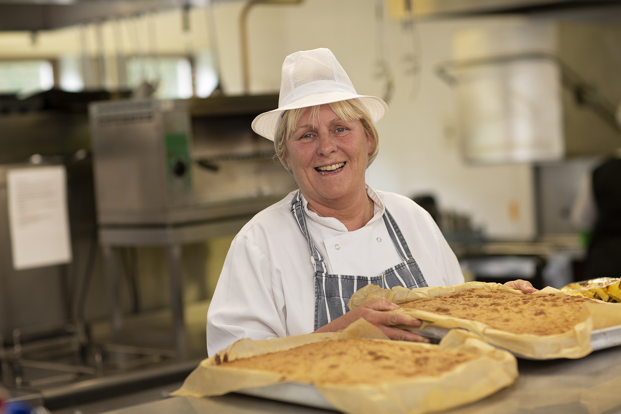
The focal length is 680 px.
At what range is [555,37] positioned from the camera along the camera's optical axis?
17.6 feet

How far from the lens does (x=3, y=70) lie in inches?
170

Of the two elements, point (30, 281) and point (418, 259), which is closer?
point (418, 259)

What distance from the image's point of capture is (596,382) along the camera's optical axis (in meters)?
1.07

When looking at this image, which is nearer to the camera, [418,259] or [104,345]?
[418,259]

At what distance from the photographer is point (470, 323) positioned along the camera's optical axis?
1.16m

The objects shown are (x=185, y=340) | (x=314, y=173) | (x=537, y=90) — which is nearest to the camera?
(x=314, y=173)

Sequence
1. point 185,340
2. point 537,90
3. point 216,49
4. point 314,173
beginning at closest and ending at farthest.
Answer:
1. point 314,173
2. point 185,340
3. point 216,49
4. point 537,90

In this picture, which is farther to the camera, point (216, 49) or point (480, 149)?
point (480, 149)

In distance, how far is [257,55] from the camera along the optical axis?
6.03 m

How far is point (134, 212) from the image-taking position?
9.20 feet

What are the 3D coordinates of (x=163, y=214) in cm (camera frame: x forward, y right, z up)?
(271, -59, -3)

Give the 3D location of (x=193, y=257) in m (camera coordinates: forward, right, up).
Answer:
(3.29, -0.57, -0.24)

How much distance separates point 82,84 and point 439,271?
3521 mm

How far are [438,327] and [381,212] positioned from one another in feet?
1.90

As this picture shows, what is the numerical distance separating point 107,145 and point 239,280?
1.57 m

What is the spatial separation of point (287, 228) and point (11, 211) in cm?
171

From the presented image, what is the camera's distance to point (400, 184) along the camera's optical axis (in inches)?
271

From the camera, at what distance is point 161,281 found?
3338 millimetres

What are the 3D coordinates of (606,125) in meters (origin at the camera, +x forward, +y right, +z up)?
(5.74, 2.49, 0.68)

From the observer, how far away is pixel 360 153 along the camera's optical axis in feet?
5.48

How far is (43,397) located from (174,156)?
40.3 inches

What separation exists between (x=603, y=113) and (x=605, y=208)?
6.77 ft
